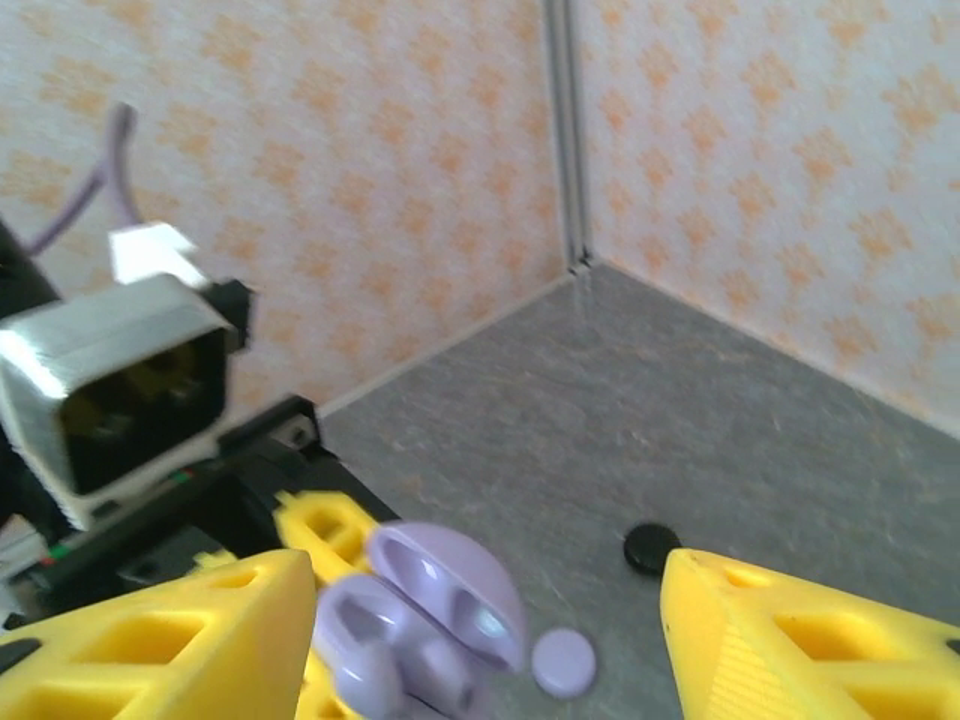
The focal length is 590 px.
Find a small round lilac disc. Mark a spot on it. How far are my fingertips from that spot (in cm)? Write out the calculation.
Where the fingertips would meet: pixel (488, 575), depth ≈ 9.3 cm
Small round lilac disc: pixel (563, 662), depth ≈ 44.4 cm
Ahead = object depth − fingertip depth = 44.4 − 9.3 = 35.1 cm
Right of the fingertips ≈ 5.8 cm
Down from the fingertips ≈ 19.9 cm
Distance = √(ahead² + right² + down²) = √(35.1² + 5.8² + 19.9²) = 40.8 cm
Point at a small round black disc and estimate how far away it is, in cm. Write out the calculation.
Position in the image: (651, 546)
Edges: (633, 569), (664, 525)
Apparent size = √((664 − 633)² + (569 − 525)²) = 54 px
Physical size ≈ 4.8 cm
Distance = focal length × physical size ÷ apparent size = 590 × 4.8 ÷ 54 = 52.4 cm
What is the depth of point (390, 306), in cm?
82.7
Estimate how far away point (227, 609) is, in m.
0.07
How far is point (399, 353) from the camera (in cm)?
87.2
